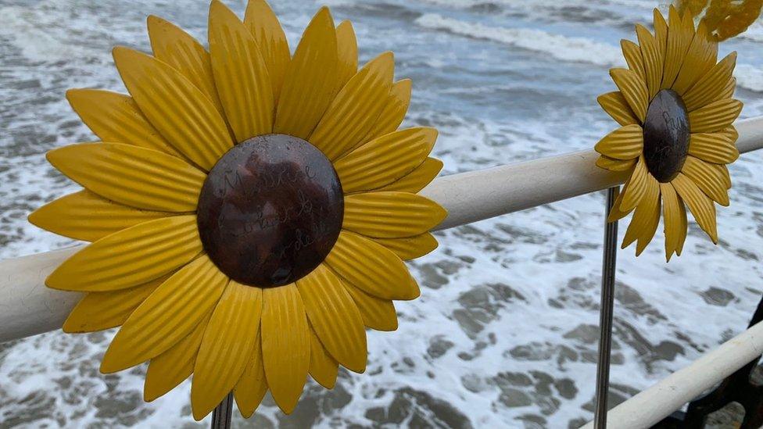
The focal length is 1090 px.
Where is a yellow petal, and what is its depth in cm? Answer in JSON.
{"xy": [131, 174], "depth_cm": 78.7}
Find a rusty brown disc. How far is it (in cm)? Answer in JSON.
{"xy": [270, 211], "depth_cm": 83.4}
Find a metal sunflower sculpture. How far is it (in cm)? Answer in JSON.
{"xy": [671, 130], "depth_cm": 113.6}
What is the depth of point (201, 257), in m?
0.826
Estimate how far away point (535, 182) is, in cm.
105.9
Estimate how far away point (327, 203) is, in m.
0.866
